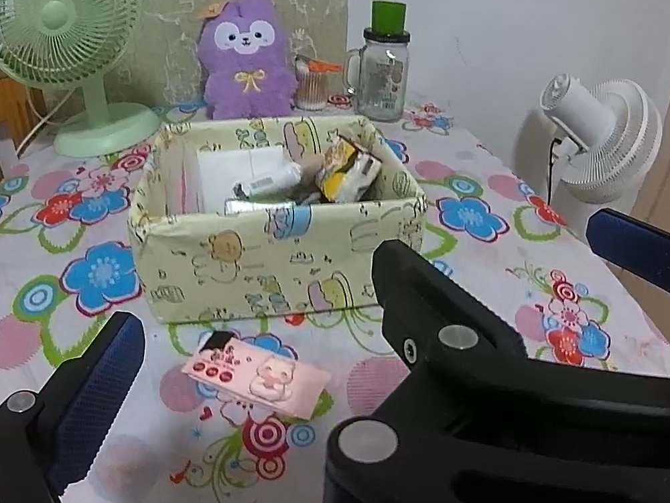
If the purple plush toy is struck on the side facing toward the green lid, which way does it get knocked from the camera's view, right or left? Left.
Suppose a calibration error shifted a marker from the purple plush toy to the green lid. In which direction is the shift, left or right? Right.
